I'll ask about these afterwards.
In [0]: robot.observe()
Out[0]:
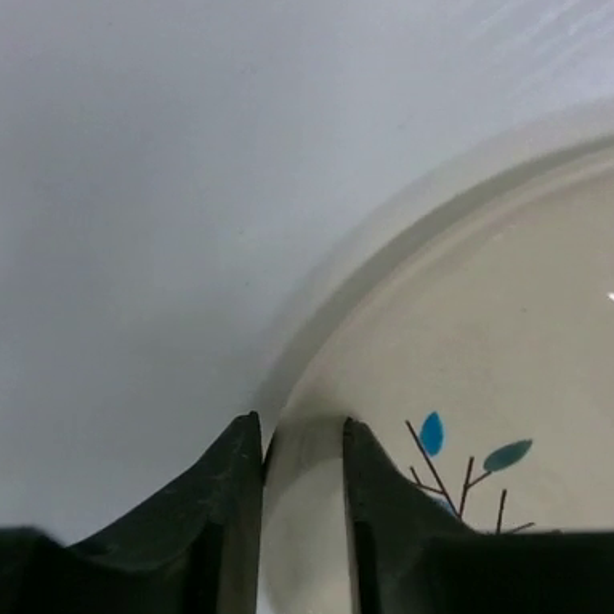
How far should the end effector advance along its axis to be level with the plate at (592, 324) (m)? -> around 0.012 m
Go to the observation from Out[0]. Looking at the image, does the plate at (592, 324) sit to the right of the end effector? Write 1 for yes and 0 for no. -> 1
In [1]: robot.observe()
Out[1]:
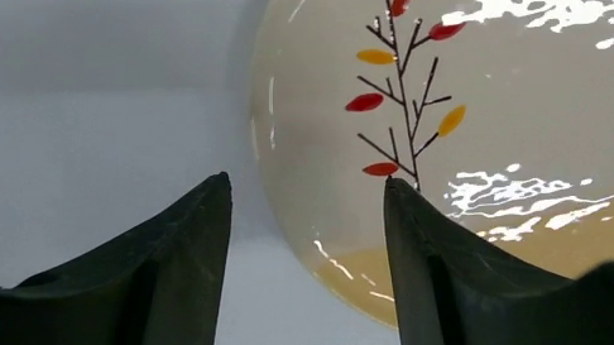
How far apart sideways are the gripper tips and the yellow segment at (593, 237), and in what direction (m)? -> right 0.116 m
